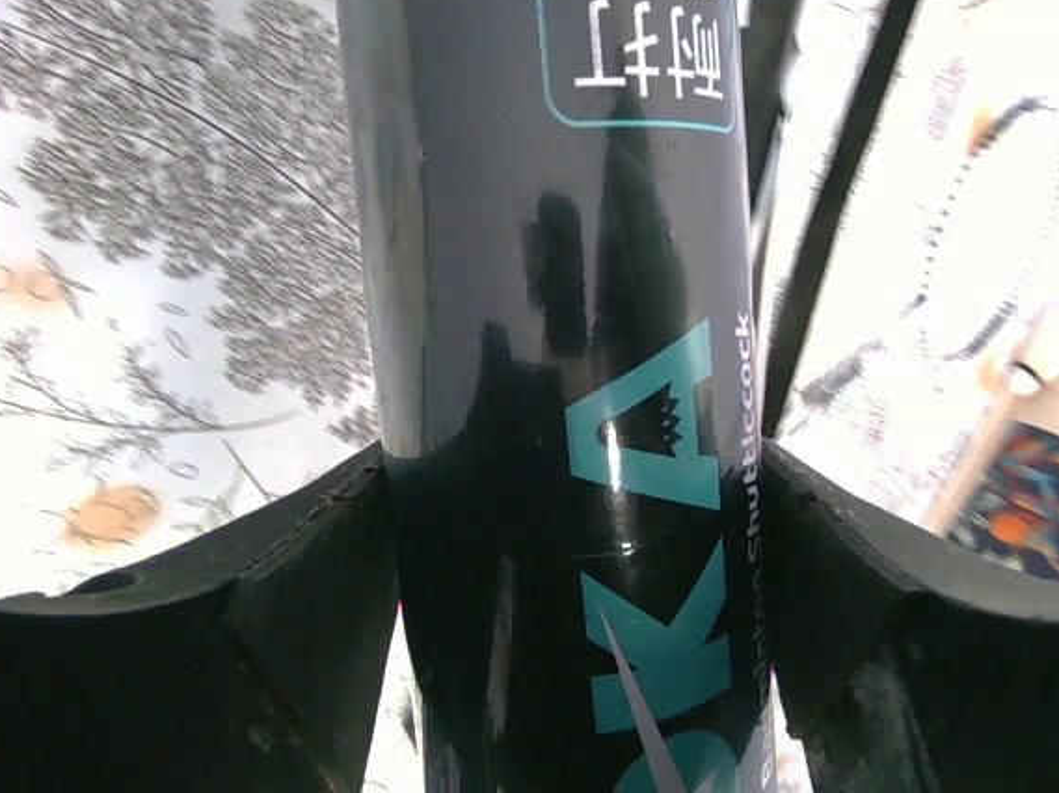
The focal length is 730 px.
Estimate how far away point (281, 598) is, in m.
0.08
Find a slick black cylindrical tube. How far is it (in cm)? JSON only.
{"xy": [542, 58], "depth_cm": 9.0}
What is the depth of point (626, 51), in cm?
9.3
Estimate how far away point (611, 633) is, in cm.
10.0
